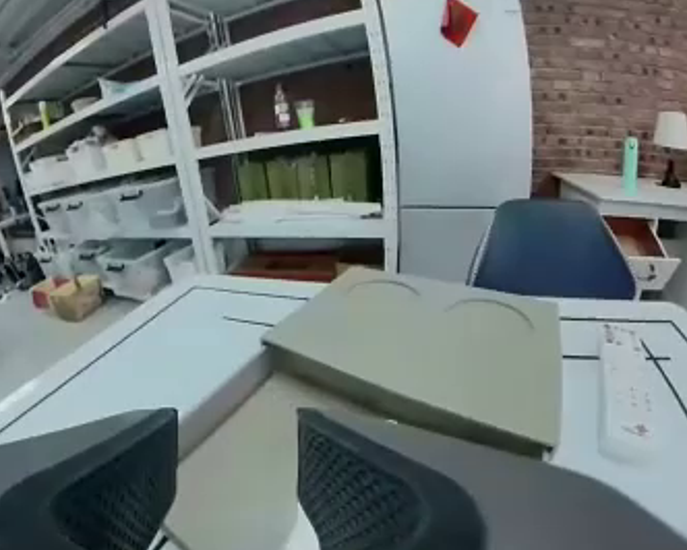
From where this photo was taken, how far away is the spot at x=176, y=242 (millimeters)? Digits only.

1916

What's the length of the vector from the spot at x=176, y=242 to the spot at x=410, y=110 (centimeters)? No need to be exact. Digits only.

164

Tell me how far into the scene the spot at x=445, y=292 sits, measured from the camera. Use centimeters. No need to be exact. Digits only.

37

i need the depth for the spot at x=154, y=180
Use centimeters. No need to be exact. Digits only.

158

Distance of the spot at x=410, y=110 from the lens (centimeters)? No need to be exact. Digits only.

120

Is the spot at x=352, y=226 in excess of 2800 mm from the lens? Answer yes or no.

no

